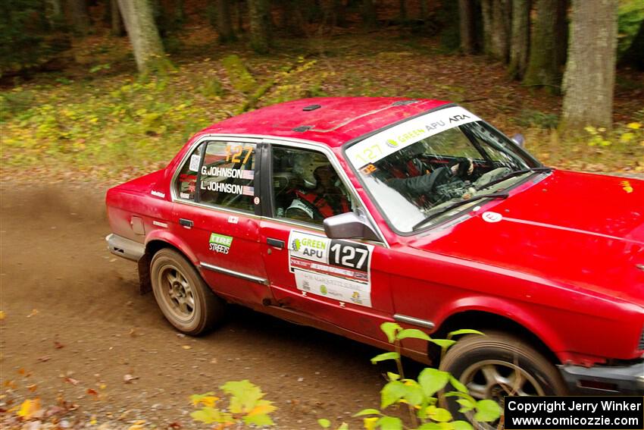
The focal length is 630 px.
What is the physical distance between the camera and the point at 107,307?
607 centimetres

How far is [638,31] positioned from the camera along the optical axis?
11.9 m

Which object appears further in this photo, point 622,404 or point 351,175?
point 351,175

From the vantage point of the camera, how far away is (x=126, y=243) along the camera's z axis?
573 centimetres

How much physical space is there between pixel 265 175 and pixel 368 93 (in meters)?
7.89

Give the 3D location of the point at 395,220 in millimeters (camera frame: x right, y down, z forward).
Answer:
(449, 33, 3875)

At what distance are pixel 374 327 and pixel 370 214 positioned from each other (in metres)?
0.73

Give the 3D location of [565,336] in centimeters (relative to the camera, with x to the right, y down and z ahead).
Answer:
(120, 60, 311)

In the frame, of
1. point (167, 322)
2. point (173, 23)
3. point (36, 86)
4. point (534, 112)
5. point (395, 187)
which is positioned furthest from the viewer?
point (173, 23)

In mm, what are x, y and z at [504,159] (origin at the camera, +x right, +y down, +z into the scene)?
(1349, -408, 4652)

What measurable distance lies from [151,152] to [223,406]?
7103 millimetres

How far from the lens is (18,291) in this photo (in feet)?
21.4

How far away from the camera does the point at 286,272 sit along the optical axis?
4.37 meters

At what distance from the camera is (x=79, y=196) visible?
9.23 metres

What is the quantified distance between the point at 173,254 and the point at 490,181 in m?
2.61

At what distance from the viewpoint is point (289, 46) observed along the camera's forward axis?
674 inches

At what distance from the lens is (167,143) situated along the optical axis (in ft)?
36.0

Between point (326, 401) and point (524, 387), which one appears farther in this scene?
point (326, 401)

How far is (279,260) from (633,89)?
9636 mm

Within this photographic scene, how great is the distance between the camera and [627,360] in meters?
3.00

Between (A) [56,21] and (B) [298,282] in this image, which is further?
(A) [56,21]

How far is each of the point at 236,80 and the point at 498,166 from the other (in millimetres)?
9386

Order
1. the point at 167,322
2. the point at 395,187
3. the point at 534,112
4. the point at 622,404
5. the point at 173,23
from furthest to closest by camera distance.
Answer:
the point at 173,23 > the point at 534,112 > the point at 167,322 > the point at 395,187 > the point at 622,404
